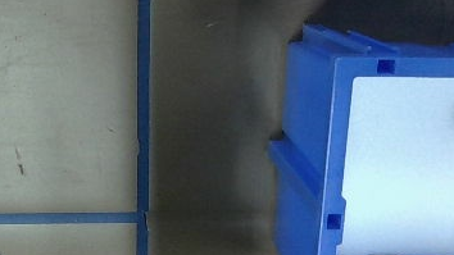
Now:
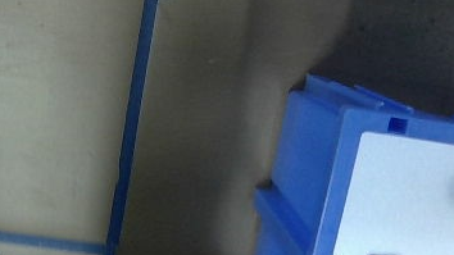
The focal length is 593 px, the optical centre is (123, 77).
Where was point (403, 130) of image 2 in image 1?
[392, 70]
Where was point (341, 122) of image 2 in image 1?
[333, 71]
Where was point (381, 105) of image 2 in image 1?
[369, 49]
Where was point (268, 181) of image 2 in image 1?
[280, 132]
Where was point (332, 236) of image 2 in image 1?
[339, 178]
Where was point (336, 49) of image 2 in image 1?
out of view
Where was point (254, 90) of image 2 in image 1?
[255, 47]
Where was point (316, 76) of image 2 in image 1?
[311, 25]
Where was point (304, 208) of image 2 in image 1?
[313, 153]
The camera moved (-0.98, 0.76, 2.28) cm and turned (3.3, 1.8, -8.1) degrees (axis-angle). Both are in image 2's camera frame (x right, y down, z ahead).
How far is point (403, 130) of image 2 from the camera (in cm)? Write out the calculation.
Same point in image 1: (392, 70)
Lens distortion: small
Corrected for the turn = (392, 70) rotated by (-3.3, -1.8, 8.1) degrees = (367, 140)
Disparity in x = 367 − 403 = -36 px
Pixels from centre = 367 − 123 = 244 px
Depth = (focal length × move right − pixels from centre × move ahead) ÷ disparity = (593 × (-0.98) − 244 × 2.28) ÷ (-36) = (-581.14 − 556.32) ÷ (-36) = -1137.46 ÷ (-36) = 31.6 cm
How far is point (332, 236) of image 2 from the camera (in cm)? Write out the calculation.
Same point in image 1: (339, 178)
Lens distortion: small
Corrected for the turn = (339, 178) rotated by (-3.3, -1.8, 8.1) degrees = (302, 241)
Disparity in x = 302 − 332 = -30 px
Pixels from centre = 302 − 123 = 179 px
Depth = (focal length × move right − pixels from centre × move ahead) ÷ disparity = (593 × (-0.98) − 179 × 2.28) ÷ (-30) = (-581.14 − 408.12) ÷ (-30) = -989.26 ÷ (-30) = 33.0 cm
